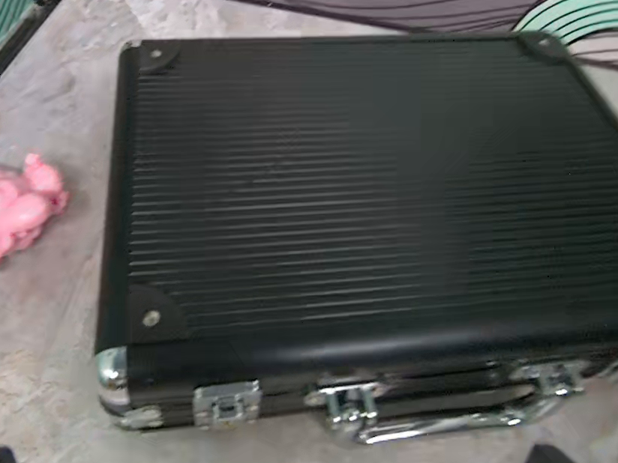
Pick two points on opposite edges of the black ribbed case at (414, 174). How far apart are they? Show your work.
Real span ≈ 21.1 cm
Edge pixels: (411, 36), (420, 408)
Span in pixels = √((420 − 411)² + (408 − 36)²) = 372 px
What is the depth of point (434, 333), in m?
0.211
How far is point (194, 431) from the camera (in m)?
0.236
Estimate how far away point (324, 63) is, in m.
0.310
